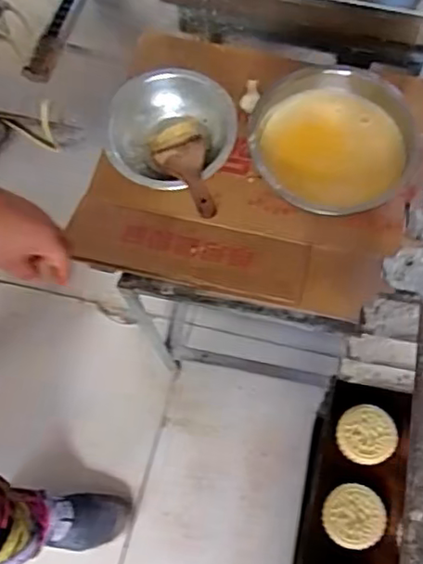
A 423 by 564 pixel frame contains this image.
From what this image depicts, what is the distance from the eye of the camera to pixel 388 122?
2.787 feet

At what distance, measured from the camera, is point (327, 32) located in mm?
994

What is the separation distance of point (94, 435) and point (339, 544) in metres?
0.75

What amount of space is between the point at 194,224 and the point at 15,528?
1.615 feet

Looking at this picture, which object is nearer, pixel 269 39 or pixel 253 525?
pixel 269 39

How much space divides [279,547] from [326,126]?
0.81 m

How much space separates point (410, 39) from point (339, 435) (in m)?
0.62

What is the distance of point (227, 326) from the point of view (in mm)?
1383

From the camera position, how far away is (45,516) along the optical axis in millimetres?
1154

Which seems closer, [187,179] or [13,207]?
[13,207]

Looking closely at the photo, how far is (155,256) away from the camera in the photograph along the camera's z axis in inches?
33.44

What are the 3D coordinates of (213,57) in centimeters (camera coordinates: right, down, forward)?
(0.8, -36.0, 97.7)

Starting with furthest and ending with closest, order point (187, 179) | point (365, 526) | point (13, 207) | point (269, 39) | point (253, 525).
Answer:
point (253, 525), point (269, 39), point (187, 179), point (365, 526), point (13, 207)

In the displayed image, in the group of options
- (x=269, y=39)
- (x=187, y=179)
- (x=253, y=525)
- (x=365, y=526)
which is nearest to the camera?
(x=365, y=526)

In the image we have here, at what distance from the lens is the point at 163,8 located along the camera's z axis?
1.04 metres

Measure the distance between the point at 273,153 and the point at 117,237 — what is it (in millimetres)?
250

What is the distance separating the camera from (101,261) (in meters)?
0.85

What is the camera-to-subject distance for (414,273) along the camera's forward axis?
0.43 m

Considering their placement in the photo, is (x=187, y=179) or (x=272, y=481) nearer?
(x=187, y=179)

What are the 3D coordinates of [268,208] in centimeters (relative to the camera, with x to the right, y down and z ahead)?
(8.7, -10.8, 88.3)

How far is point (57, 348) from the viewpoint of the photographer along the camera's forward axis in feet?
4.64

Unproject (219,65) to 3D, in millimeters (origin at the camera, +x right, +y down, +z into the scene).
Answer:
(17, -342, 961)

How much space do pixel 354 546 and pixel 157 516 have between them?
0.64 m
